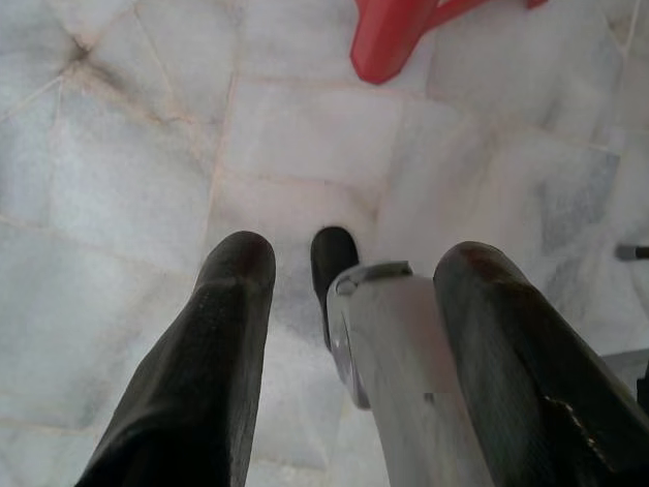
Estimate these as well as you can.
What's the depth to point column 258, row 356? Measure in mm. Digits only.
79

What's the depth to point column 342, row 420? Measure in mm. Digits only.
642

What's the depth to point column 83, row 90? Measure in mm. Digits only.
615

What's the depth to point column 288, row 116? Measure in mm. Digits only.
629

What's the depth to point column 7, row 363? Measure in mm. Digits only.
617

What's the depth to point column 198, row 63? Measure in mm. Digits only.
622

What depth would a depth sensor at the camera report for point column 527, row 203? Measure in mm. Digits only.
662

